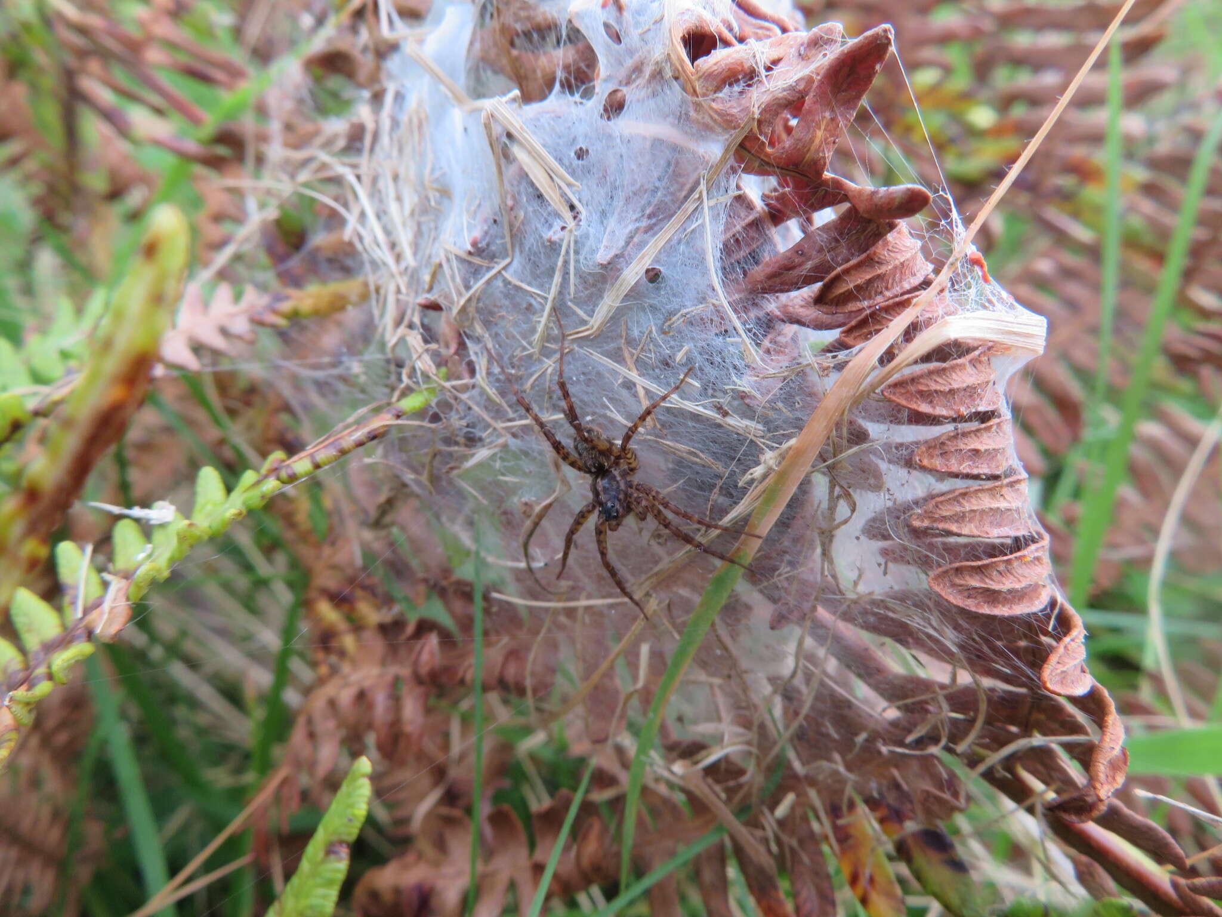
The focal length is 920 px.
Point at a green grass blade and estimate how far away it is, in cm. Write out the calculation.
Pixel: (1108, 225)
Endpoints: (1098, 430), (1116, 42)
Size in the image = √((1116 - 1098)² + (430 - 42)²) = 388 px
True size ≈ 5.2 cm
Distance = focal length · true size / size in the image = 920 · 5.2 / 388 = 12.3 cm
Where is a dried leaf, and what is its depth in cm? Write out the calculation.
Pixel: (999, 582)
Endpoints: (931, 588), (1051, 571)
Size in the image = √((1051 - 931)² + (588 - 571)²) = 121 px
True size ≈ 1.0 cm
Distance = focal length · true size / size in the image = 920 · 1.0 / 121 = 7.6 cm
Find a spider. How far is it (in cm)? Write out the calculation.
Pixel: (614, 479)
Endpoints: (494, 354), (743, 568)
Size in the image = √((743 - 494)² + (568 - 354)²) = 328 px
True size ≈ 3.6 cm
Distance = focal length · true size / size in the image = 920 · 3.6 / 328 = 10.1 cm
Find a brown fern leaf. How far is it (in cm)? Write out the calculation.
Pixel: (209, 324)
Endpoints: (161, 356), (258, 291)
Size in the image = √((258 - 161)² + (356 - 291)²) = 117 px
True size ≈ 1.4 cm
Distance = focal length · true size / size in the image = 920 · 1.4 / 117 = 11.0 cm
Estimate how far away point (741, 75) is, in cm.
8.4
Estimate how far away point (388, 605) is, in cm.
11.3
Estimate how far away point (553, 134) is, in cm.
9.7
